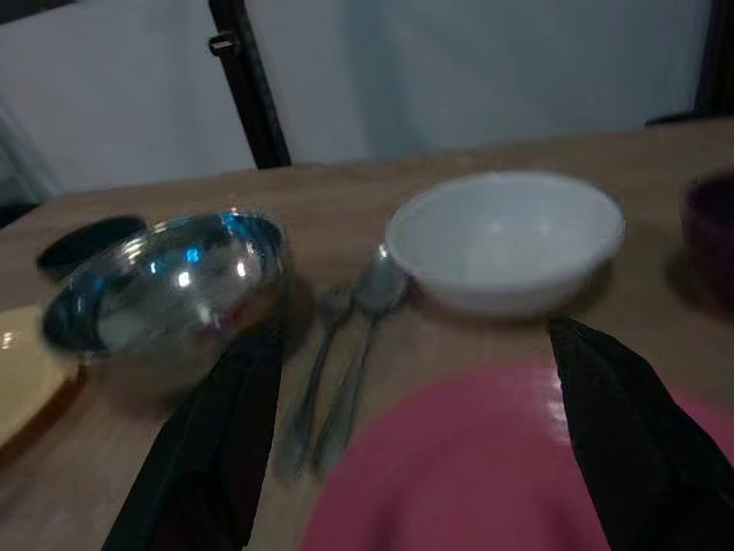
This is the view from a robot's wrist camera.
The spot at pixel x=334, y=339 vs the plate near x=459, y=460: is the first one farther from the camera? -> Yes.
